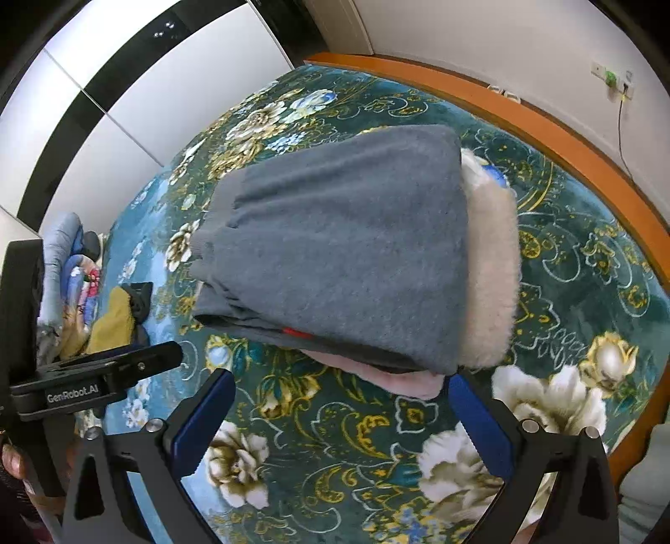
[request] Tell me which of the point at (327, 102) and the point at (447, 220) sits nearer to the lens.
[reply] The point at (447, 220) sits closer.
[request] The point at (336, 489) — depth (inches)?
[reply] Maybe 10.2 in.
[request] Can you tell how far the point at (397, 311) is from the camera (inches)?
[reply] Looks like 5.1 in.
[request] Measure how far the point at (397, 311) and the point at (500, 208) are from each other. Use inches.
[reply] They're about 5.7 in apart.
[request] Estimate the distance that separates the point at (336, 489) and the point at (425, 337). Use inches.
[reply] About 10.7 in apart.
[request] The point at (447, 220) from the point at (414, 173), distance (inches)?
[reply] Roughly 1.6 in.
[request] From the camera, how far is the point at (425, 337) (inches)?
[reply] The point at (425, 337) sits about 4.8 in away.
